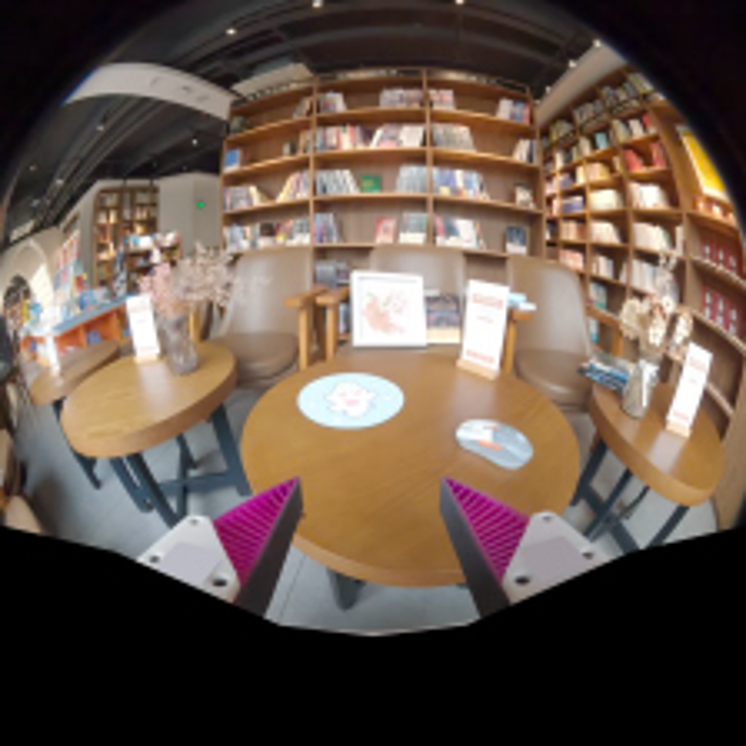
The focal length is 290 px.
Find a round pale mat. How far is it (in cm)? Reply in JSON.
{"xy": [351, 401], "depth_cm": 54.0}
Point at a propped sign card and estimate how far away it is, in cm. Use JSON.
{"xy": [391, 314], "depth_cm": 110.8}
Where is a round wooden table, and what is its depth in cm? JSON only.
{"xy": [334, 484], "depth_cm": 34.8}
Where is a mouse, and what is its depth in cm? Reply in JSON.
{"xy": [494, 441], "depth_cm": 38.7}
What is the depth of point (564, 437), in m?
0.425
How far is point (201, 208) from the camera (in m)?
4.830
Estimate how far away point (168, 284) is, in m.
0.509
